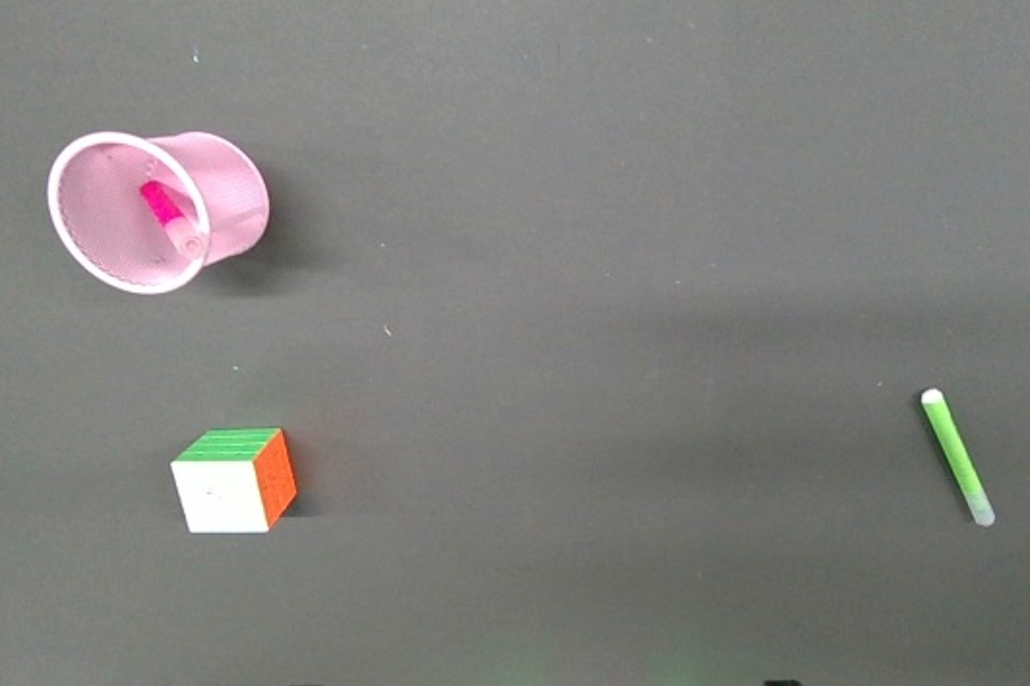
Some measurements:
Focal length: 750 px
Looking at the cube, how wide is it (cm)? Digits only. 9
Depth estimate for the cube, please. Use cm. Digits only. 54
